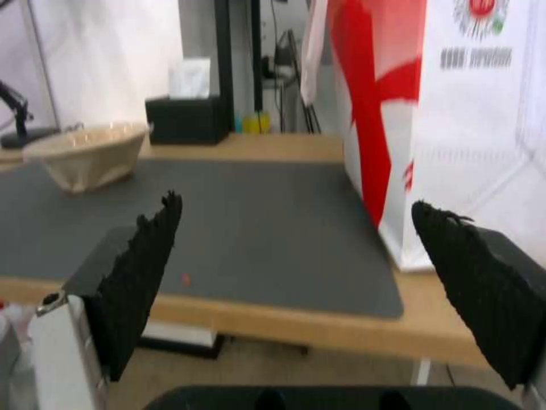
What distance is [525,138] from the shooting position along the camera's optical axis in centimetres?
25.2

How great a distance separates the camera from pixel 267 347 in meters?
1.353

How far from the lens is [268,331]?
0.897 feet

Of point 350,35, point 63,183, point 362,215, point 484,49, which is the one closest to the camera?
point 484,49

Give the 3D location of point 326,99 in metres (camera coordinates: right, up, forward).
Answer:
(0.545, 0.867, 2.965)

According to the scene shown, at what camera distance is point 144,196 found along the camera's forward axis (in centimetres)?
49.2

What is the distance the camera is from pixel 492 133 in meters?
0.254

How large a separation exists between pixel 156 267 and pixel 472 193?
29.3cm

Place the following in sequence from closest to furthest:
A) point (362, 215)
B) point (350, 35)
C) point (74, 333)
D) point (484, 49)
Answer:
point (74, 333) < point (484, 49) < point (350, 35) < point (362, 215)

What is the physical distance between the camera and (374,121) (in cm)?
29.7

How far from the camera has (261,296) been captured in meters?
0.284

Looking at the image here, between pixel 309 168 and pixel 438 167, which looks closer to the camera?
pixel 438 167

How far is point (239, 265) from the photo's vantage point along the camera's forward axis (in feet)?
1.066

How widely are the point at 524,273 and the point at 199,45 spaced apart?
1.050 m

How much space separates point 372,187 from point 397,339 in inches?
5.14

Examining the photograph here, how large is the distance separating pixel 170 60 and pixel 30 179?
0.475 metres

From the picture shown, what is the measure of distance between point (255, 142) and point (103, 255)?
721mm

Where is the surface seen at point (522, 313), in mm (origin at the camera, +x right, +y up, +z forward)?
(66, -21, 74)

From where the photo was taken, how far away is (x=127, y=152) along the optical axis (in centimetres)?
53.5

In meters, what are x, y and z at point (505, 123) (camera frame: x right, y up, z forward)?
(0.211, 0.058, 0.251)

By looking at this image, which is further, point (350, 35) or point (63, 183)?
point (63, 183)

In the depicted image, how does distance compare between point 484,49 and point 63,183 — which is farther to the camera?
point 63,183

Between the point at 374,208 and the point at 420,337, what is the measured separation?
120 mm
